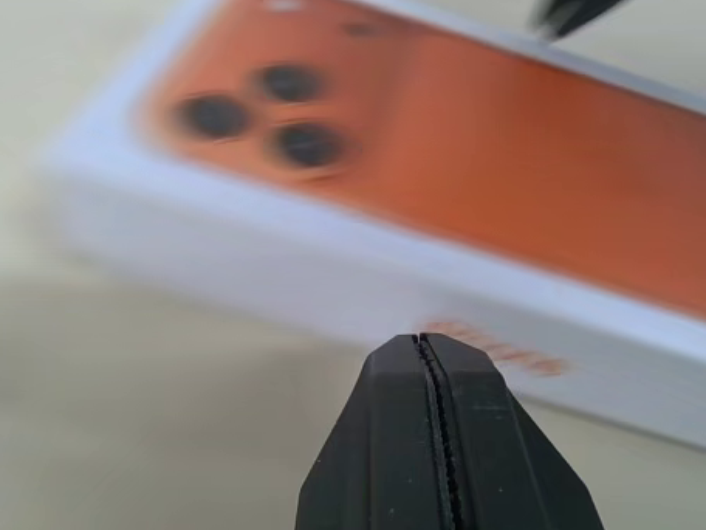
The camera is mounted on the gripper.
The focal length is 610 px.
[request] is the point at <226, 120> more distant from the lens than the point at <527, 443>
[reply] Yep.
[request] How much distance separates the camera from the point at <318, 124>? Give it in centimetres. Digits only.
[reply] 12.7
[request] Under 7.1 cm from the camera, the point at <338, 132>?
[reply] Nope.
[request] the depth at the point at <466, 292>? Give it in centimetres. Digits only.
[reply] 10.9
